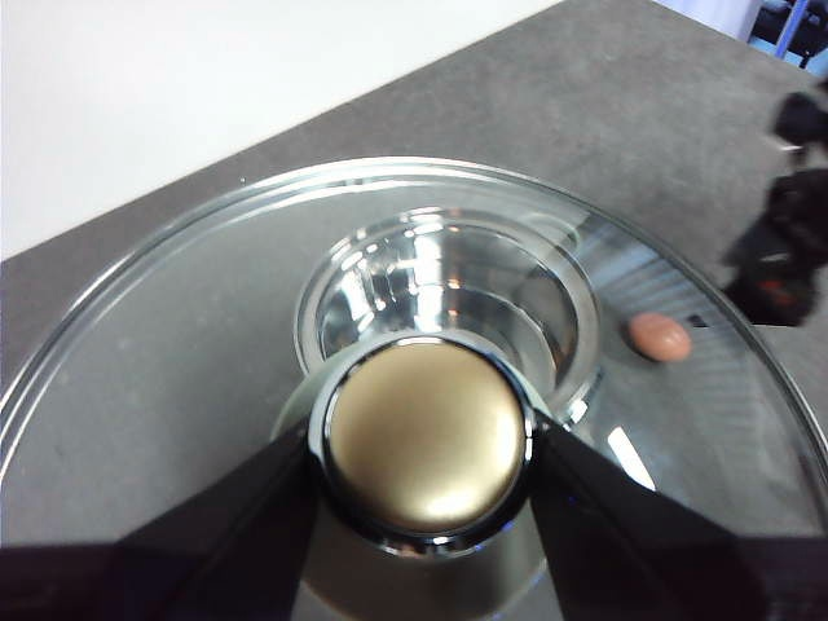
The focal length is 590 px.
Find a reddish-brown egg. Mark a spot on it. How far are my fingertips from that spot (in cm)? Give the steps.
Where the fingertips would meet: pixel (423, 429), depth: about 13.3 cm
Reddish-brown egg: pixel (660, 337), depth: about 56.3 cm
Forward = object depth - fingertip depth = 56.3 - 13.3 = 43.0 cm
Right of the fingertips: about 22.7 cm
Down from the fingertips: about -0.2 cm
Total distance = sqrt(forward^2 + right^2 + down^2) = sqrt(43.0^2 + 22.7^2 + (-0.2)^2) = 48.6 cm
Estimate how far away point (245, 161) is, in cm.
79.3
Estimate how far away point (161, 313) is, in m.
0.631
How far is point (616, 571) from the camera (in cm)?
8.3
